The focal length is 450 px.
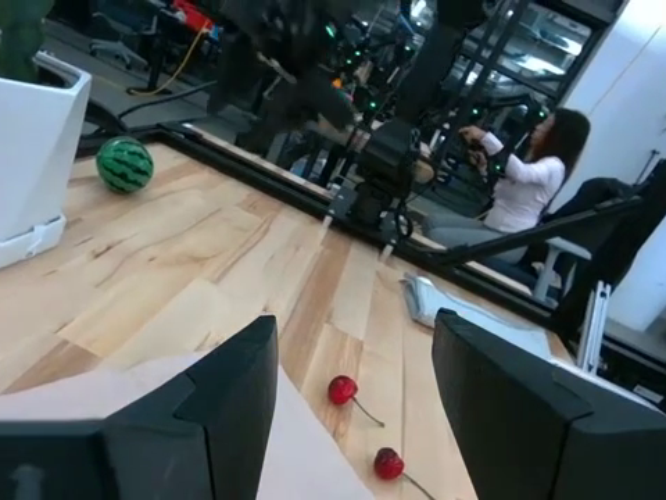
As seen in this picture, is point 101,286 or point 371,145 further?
point 371,145

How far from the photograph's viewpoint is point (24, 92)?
26.7cm

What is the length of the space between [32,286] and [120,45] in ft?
16.330

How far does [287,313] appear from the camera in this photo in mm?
446

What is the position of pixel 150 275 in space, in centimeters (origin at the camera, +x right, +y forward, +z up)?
(-16.5, 39.8, -2.3)

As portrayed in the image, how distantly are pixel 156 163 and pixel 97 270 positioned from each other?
0.306 metres

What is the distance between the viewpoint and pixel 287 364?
376 millimetres

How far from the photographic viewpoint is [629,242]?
26.72 inches

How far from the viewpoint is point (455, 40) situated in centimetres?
62.7

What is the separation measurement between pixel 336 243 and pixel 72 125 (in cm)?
41.5

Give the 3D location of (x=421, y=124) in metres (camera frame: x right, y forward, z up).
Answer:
(0.130, 0.676, 0.187)

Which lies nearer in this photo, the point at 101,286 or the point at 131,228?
the point at 101,286

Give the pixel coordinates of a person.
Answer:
[529, 159]

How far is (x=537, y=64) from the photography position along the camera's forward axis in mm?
4022

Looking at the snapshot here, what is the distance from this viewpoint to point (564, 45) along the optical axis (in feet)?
12.933

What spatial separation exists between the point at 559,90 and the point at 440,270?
3971 millimetres

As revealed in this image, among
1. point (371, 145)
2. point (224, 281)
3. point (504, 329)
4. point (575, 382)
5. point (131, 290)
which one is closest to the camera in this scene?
point (575, 382)

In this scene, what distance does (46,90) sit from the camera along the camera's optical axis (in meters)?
0.276
